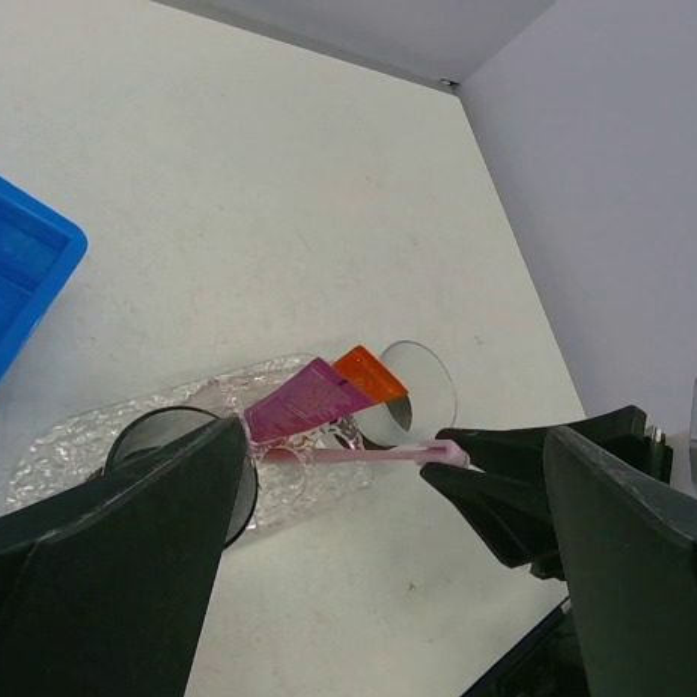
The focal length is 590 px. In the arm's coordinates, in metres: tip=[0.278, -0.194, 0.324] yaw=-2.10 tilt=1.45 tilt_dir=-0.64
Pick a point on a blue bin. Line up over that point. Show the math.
Blue bin: at (8, 252)
Going straight down, the gripper lands at: (49, 583)
Error right in the image ≈ -0.086 m
Error up in the image ≈ 0.177 m
Image right, in the arm's axes = (cos(yaw), sin(yaw)) = (cos(-2.10), sin(-2.10)) = (-0.505, -0.863)
Image up, in the arm's axes = (-sin(yaw), cos(yaw)) = (0.863, -0.505)
Move = error right × image right + error up × image up = -0.086 × (-0.505, -0.863) + 0.177 × (0.863, -0.505) = (0.196, -0.015) m
Goal = tip + move = (0.278, -0.194) + (0.196, -0.015) = (0.474, -0.209) m
Distance to move = √(0.196² + (-0.015)²) = 0.197 m
Lined up before moving (within 0.02 m)? 0.197 ≥ 0.02, so no
